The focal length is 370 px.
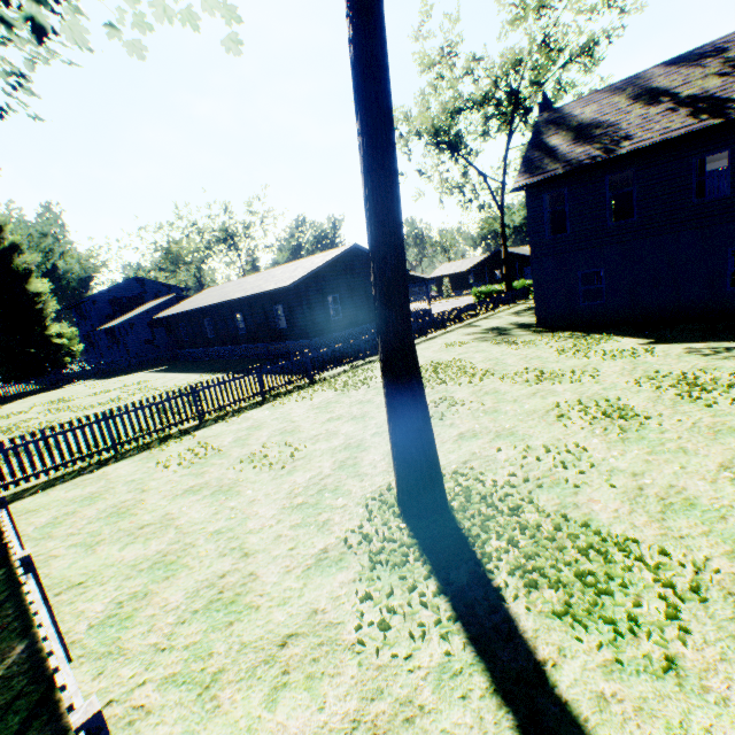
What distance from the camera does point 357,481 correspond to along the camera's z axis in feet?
21.4

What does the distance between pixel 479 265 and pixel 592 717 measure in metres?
64.3

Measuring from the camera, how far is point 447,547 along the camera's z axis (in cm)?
449

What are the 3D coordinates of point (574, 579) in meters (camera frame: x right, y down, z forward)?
(2.10, 2.14, 3.71)

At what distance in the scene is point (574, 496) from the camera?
5.07 metres

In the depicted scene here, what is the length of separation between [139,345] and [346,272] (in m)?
24.5

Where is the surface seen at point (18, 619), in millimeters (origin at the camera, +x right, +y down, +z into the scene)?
(-4346, 3143, 4582)

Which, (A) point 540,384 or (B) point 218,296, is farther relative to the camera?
(B) point 218,296

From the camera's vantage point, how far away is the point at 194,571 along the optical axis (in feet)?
16.1

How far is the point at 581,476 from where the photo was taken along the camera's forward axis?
5520 mm

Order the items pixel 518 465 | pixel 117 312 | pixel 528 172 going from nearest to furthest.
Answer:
pixel 518 465
pixel 528 172
pixel 117 312

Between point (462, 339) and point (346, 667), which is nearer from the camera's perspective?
point (346, 667)

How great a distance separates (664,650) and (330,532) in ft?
12.1

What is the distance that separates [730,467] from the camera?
5094 millimetres

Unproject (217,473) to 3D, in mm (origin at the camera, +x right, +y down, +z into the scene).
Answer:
(-3232, 2291, 7926)

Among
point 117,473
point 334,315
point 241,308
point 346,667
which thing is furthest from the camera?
point 334,315

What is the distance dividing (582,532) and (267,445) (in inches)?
262

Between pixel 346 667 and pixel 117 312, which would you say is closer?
pixel 346 667

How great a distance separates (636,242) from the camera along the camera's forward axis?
51.0ft

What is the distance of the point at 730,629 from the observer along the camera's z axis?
303 centimetres

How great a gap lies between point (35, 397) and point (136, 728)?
33124mm

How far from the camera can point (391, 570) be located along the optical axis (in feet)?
14.0

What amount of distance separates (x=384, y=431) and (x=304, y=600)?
4.83 meters
